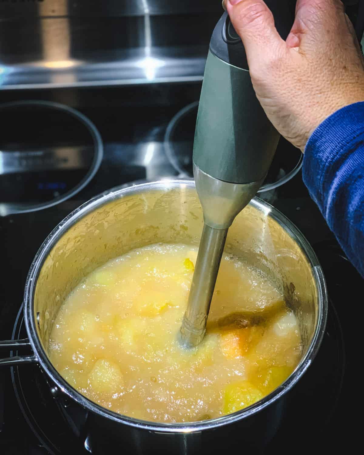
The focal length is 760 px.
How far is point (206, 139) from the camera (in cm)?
43.3
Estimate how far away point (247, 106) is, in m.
0.417
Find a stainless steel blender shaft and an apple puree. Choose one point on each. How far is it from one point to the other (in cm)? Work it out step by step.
Stainless steel blender shaft: pixel (212, 247), depth ~ 49.8 cm
Apple puree: pixel (147, 344), depth ~ 57.8 cm
Offset in the image plane ~ 8.9 cm
Depth offset = 57.8 - 49.8 = 8.0 cm
Total distance = sqrt(offset in the image plane**2 + depth offset**2) = sqrt(8.9**2 + 8.0**2) = 12.0 cm
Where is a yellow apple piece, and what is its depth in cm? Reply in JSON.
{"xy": [240, 396], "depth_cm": 53.9}
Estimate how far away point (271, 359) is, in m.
0.575
